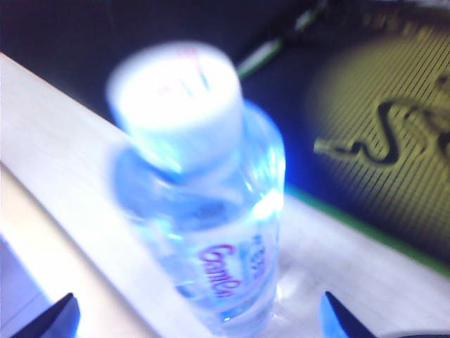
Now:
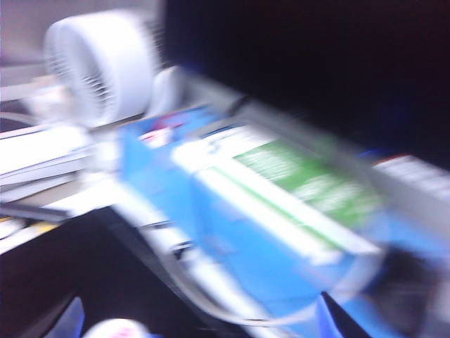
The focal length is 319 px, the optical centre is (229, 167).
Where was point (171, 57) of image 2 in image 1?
out of view
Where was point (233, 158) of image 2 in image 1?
out of view
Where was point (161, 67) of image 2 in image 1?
out of view
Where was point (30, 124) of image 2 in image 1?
out of view
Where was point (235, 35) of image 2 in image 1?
out of view
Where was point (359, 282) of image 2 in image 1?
out of view
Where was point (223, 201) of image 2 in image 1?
out of view
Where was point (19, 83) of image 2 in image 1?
out of view
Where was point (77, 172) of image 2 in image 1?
out of view
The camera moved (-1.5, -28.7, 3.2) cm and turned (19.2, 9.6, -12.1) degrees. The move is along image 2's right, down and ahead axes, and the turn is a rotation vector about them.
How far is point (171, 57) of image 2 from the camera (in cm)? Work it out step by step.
Match in image 1: out of view, so can't triangulate
Depth by eye ≈ 52.5 cm
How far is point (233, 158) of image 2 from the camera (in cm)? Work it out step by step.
Match in image 1: out of view, so can't triangulate
Depth by eye ≈ 47.8 cm
